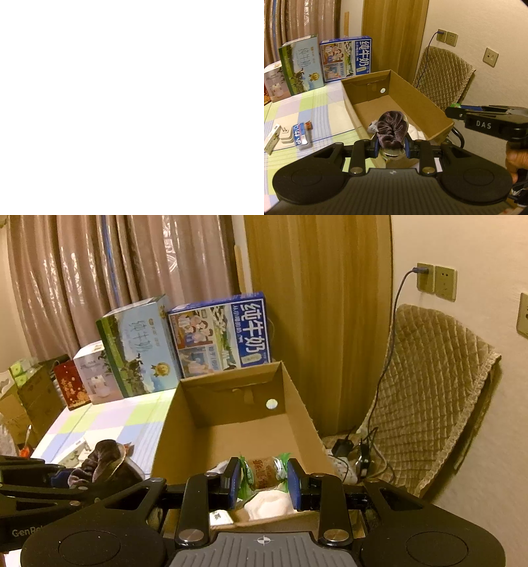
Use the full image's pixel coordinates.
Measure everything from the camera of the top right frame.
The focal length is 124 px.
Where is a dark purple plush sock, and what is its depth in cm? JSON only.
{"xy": [392, 129], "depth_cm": 13.4}
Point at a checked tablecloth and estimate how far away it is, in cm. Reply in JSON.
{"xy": [313, 105], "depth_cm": 46.2}
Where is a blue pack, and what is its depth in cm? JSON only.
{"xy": [301, 135], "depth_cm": 30.7}
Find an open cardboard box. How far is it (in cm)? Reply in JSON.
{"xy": [404, 92], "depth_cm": 46.1}
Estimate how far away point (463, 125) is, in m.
0.781
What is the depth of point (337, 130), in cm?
38.9
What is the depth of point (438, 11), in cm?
64.3
